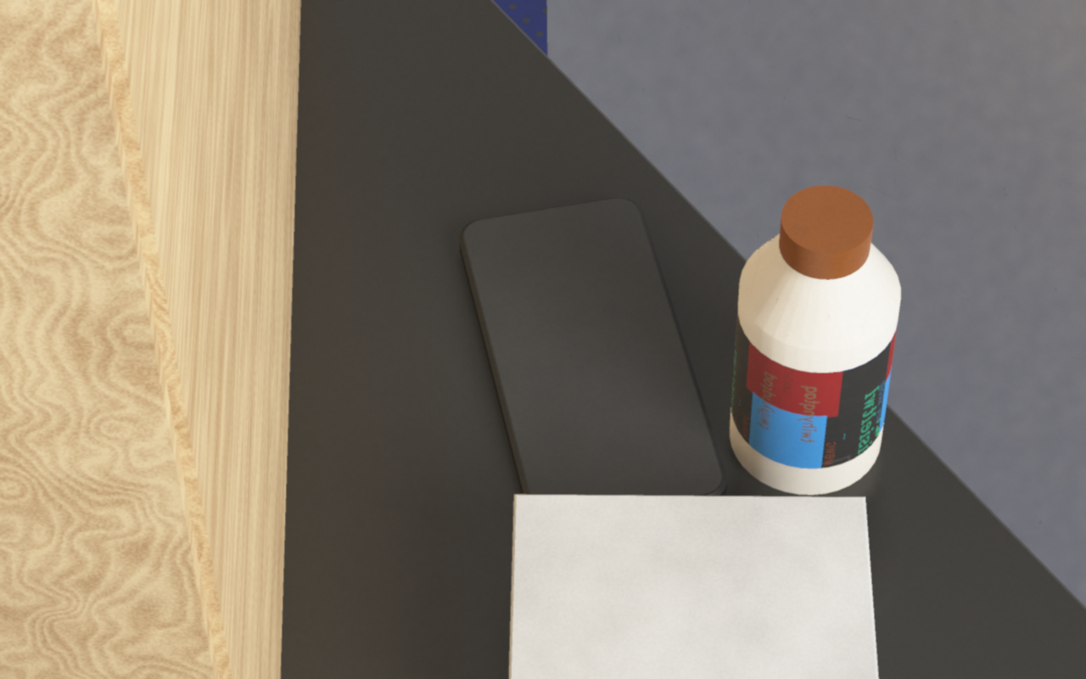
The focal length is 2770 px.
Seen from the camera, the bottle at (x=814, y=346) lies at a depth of 35.9 inches.
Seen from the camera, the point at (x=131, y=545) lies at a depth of 27.7 inches.
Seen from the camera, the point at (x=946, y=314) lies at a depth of 59.6 inches.
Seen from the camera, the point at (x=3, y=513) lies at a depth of 27.3 inches.
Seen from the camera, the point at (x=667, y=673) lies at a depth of 34.4 inches.
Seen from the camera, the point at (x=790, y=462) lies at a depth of 37.8 inches.
